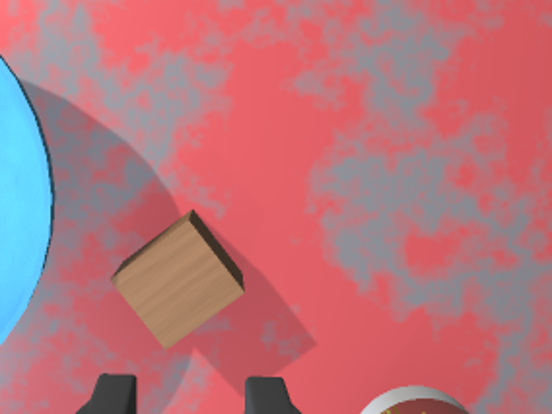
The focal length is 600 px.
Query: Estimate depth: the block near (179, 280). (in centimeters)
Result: That's 27.7 centimeters.
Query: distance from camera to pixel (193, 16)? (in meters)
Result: Maybe 0.299 meters.
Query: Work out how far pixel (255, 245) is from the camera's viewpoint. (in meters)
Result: About 0.317 meters from the camera.
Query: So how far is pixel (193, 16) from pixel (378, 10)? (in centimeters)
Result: I get 9.2 centimeters.
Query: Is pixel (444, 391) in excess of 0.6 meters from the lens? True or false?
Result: false
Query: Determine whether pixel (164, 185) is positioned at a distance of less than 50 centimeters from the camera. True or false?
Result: true
